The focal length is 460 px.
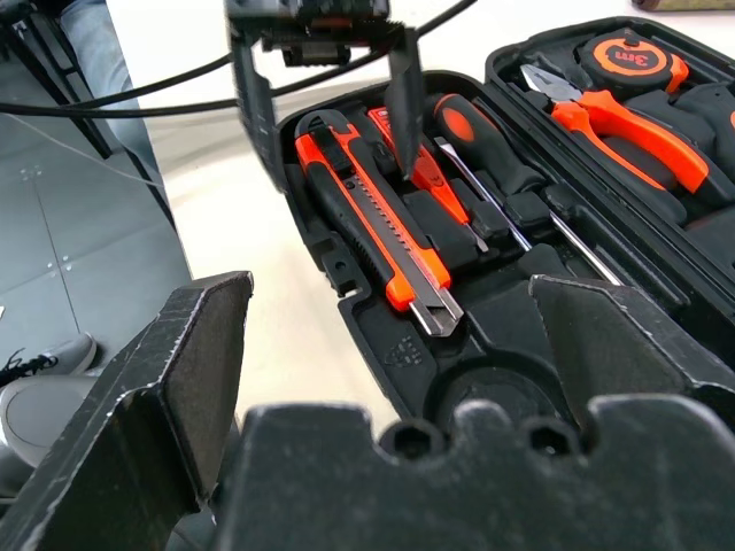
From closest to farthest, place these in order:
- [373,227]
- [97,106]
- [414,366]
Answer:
[414,366] → [373,227] → [97,106]

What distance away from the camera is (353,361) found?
207mm

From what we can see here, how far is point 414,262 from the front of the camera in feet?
0.695

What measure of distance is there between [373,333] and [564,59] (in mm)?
237

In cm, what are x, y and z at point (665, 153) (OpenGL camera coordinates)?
(16.8, 6.7, -25.0)

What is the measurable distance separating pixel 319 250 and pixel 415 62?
10.4cm

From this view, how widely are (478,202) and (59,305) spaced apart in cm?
135.1

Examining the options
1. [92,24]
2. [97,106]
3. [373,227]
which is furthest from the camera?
[92,24]

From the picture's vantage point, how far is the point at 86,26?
100.2cm

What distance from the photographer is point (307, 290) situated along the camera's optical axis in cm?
23.1

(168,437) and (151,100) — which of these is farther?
(151,100)

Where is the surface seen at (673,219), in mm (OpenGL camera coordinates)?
(151, 26, -218)

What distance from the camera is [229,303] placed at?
3.45 inches

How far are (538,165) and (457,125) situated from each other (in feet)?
0.172

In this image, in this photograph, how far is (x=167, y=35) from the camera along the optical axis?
404mm

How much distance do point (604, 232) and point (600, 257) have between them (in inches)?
0.52

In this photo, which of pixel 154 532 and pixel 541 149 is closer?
pixel 154 532

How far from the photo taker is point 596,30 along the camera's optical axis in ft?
1.028

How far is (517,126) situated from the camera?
26.2 cm

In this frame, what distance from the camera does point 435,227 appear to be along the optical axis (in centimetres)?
22.8

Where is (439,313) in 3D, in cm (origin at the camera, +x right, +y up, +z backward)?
(3.4, -1.7, -19.9)

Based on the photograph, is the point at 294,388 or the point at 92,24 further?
the point at 92,24

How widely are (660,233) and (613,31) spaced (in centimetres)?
18.1
